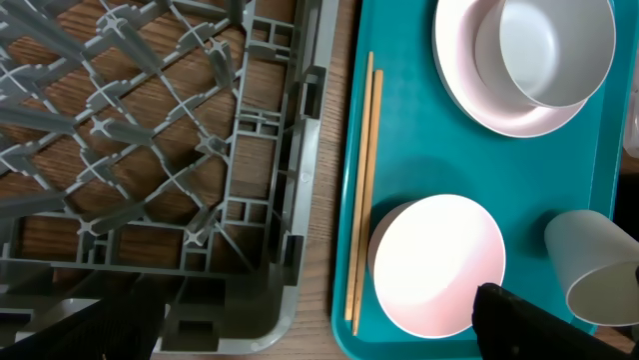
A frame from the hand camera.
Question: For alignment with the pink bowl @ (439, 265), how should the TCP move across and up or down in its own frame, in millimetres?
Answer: right by 113; down by 133

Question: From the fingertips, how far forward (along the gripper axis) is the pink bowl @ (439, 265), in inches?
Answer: 6.6

